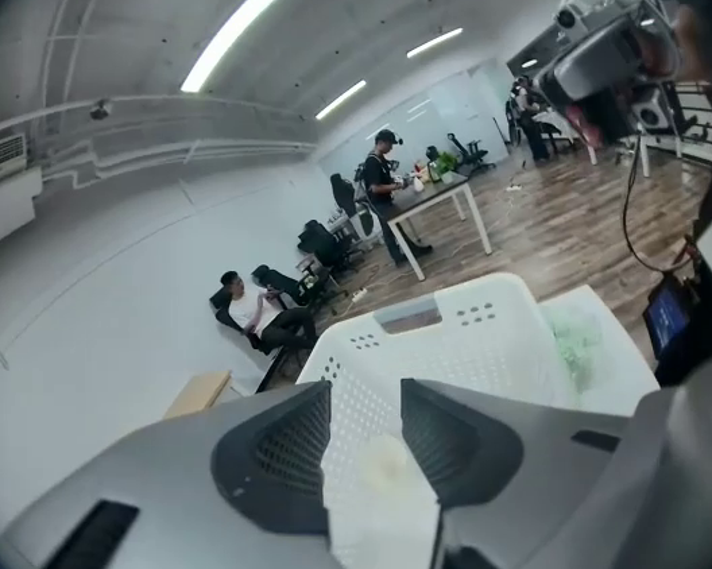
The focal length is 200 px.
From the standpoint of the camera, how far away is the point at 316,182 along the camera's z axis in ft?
16.161

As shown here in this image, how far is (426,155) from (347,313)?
12.808 ft

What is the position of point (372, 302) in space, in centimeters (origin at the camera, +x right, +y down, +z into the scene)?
(19.7, 21.3, 236.0)

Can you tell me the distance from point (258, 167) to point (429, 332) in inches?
167.61

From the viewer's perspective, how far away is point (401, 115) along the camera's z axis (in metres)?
3.804

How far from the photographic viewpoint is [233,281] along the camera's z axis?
1.896 metres

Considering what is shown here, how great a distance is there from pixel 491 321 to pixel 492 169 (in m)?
4.931

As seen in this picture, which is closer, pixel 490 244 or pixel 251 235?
pixel 490 244

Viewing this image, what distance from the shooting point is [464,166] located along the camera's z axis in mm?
3983

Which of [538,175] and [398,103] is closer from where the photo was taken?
[538,175]

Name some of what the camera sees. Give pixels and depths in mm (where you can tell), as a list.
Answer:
- basket (463,297): 201 mm
- pale cup (390,468)

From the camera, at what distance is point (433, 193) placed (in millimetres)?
1557

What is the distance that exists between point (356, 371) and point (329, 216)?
4934 millimetres

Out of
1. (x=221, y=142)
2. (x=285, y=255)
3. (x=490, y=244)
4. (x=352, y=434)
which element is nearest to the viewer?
(x=352, y=434)

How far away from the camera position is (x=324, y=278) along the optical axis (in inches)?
111.23

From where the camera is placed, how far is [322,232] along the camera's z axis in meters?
3.635

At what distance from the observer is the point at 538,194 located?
73.53 inches

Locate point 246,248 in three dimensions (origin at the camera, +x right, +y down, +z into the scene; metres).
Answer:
(-1.524, -0.493, 2.615)
